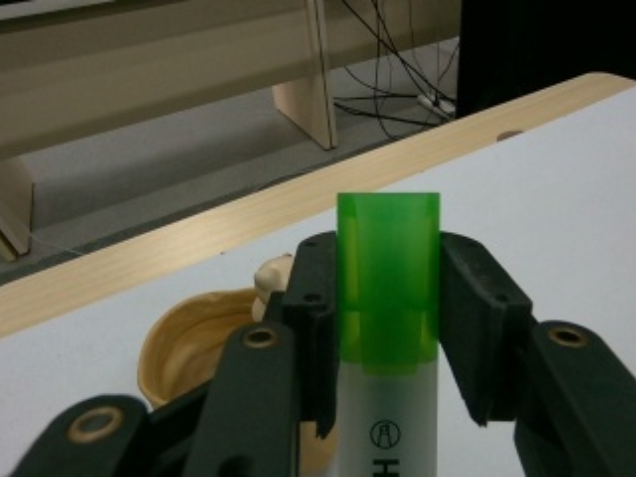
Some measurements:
the small tan bowl at (189, 338) depth estimate: 21.4 cm
range the surface at (334, 38) to the small tan bowl at (189, 338): 158.4 cm
measured depth of the surface at (569, 382): 5.6 cm
the surface at (334, 38) vs the surface at (46, 60) farther: the surface at (334, 38)
the surface at (374, 72) depth: 213.7 cm
the surface at (309, 352) camera depth: 7.3 cm
